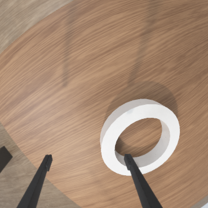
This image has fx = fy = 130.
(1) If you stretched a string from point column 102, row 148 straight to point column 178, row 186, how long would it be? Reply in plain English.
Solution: The 3D distance between point column 102, row 148 and point column 178, row 186 comes to 24.9 cm.
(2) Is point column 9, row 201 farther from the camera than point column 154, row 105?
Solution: yes
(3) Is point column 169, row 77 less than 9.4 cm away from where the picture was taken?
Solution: no
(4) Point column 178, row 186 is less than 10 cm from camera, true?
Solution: no
